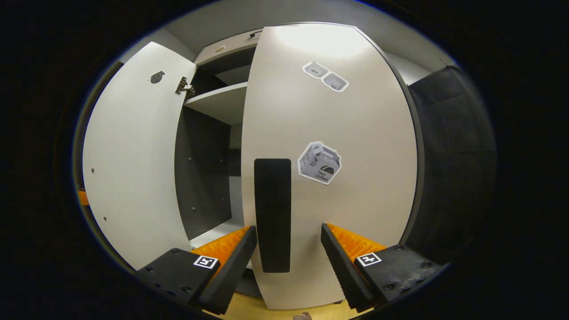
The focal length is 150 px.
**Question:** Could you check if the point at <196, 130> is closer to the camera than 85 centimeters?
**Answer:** yes

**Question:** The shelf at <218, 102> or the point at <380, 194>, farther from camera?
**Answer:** the shelf at <218, 102>

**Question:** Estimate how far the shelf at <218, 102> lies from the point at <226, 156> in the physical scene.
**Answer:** 25.1 centimeters

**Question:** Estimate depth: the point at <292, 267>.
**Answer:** 14.0 centimeters

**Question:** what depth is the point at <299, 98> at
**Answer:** 13.7 centimeters

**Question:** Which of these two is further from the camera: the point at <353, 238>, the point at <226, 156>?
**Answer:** the point at <226, 156>

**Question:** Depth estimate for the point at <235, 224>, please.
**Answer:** 47.8 centimeters

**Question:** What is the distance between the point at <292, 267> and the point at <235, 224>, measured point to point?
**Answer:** 40.7 centimeters

